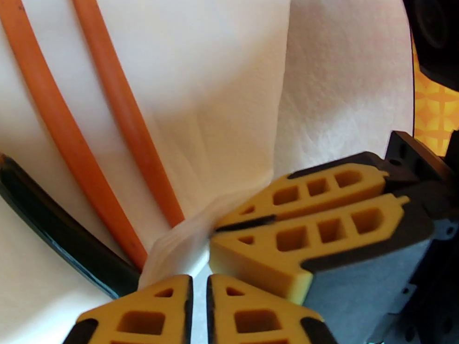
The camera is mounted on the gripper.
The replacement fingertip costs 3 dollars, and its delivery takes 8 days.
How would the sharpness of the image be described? Somewhat soft, with slight blur
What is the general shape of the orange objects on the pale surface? Long, thin and rod-like
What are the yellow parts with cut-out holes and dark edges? They appear to be the fingers of a robotic gripper.
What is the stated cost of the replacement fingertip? 3 dollars
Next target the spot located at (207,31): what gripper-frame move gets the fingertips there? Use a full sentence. The displacement from the fingertips to the spot located at (207,31) in the end-effector frame is 0.6 inches to the right, 2.4 inches up and 2.6 inches forward.
